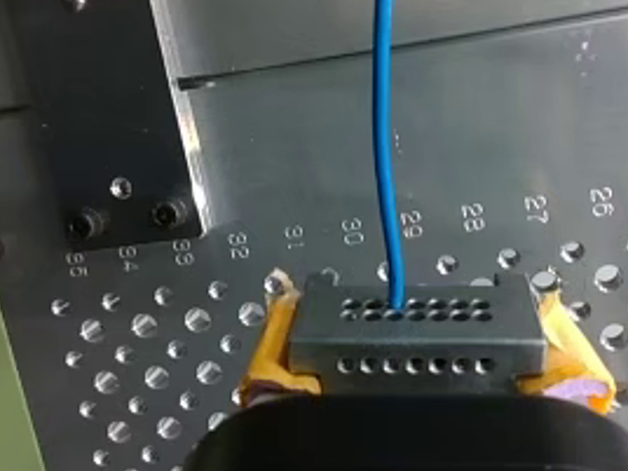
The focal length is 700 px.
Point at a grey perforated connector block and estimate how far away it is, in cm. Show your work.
Pixel: (453, 345)
Edge pixels: (291, 333), (542, 333)
Span in pixels = 542 - 291 = 251 px
Physical span ≈ 4.0 cm
Distance = focal length × physical span / span in pixels = 700 × 4.0 / 251 = 11.2 cm
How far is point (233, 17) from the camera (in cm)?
22.0
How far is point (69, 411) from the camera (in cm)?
26.3
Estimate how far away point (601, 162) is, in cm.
21.6
